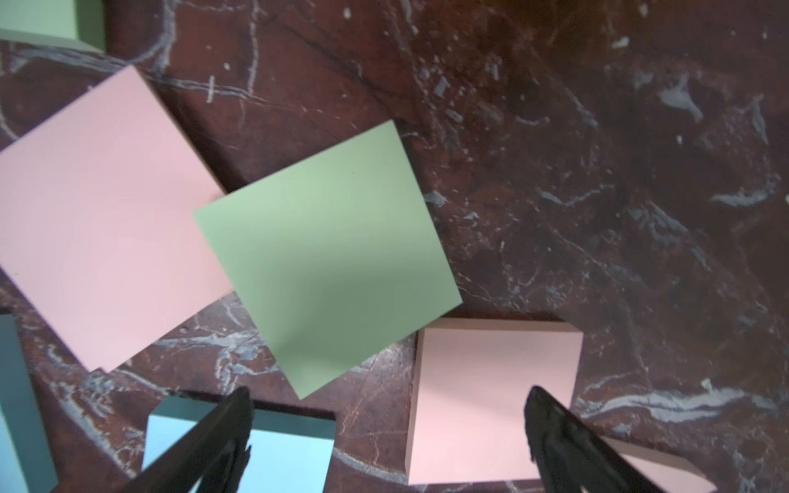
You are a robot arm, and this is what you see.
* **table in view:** Yes
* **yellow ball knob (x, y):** Not in frame
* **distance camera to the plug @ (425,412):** Not visible
